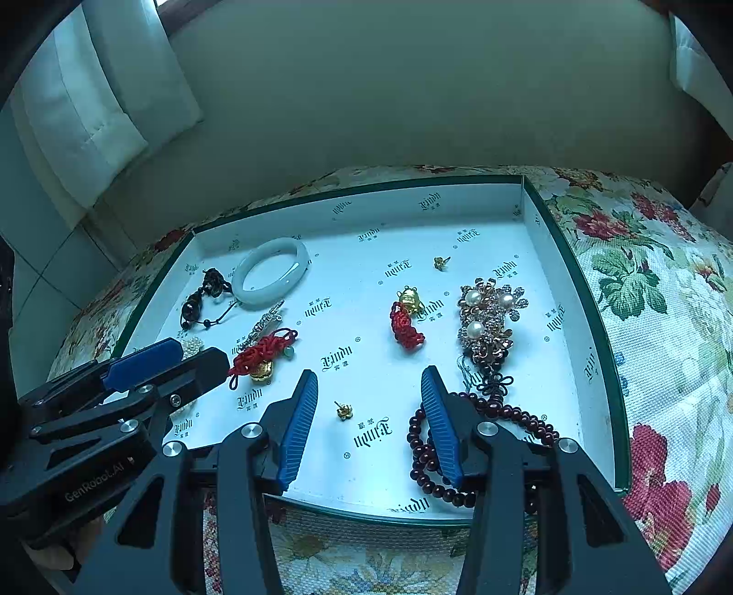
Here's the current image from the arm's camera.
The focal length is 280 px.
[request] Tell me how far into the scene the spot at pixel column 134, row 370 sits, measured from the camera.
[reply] Around 88mm.
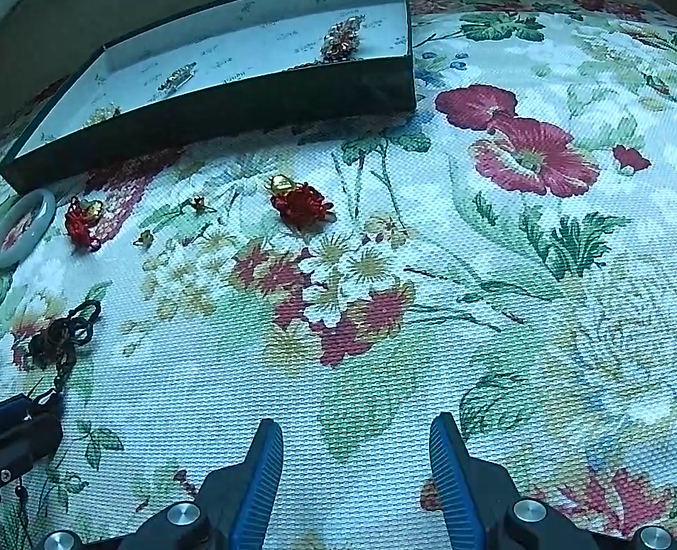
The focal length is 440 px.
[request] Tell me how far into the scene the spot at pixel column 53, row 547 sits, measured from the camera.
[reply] Around 58mm.
